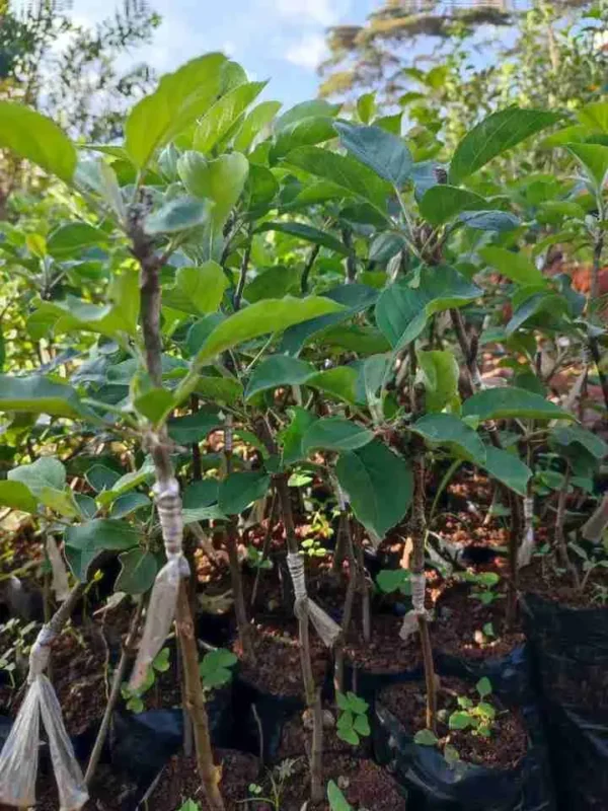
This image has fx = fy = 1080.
range to the surface at [376, 635]:
95.5cm
the twig located at [115, 692] depth value:
80.5cm
estimated depth of the sprouting seedling located at [146, 683]:
82.9cm
distance the twig located at [115, 692] to the green leaf located at [261, 320]:
37.0cm
